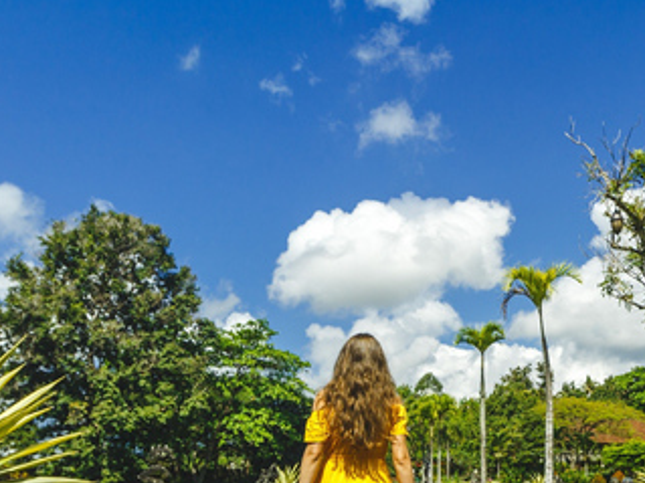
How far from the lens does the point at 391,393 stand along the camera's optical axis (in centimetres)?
488

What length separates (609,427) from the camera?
56878mm

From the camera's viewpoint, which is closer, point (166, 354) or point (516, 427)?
point (166, 354)

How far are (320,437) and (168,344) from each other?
37427mm

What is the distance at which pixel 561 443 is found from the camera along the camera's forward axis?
56.4 meters

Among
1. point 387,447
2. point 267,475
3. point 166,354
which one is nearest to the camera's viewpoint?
point 387,447

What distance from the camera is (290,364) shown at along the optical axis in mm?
54451

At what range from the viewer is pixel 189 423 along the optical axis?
40463mm

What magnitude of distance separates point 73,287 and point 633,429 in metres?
41.7

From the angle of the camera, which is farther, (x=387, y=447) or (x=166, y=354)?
(x=166, y=354)

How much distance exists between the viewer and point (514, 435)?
5280cm

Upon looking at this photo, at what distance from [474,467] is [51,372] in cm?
3691

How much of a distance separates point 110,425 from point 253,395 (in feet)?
41.6

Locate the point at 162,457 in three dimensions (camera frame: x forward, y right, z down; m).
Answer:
(11.32, -2.22, 3.06)

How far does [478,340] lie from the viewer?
30.4 meters

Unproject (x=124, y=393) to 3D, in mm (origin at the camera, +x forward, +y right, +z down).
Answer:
(38835, -9421, 7343)

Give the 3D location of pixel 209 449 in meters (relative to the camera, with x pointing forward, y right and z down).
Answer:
(47.01, -6.53, 12.31)

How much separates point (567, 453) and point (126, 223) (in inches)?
1548

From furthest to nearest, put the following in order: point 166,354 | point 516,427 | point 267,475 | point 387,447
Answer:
point 516,427 > point 166,354 > point 267,475 > point 387,447

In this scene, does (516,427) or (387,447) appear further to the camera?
(516,427)

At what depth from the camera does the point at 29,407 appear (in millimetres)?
5373

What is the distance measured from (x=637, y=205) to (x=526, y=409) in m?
42.0

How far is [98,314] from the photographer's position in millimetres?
41266
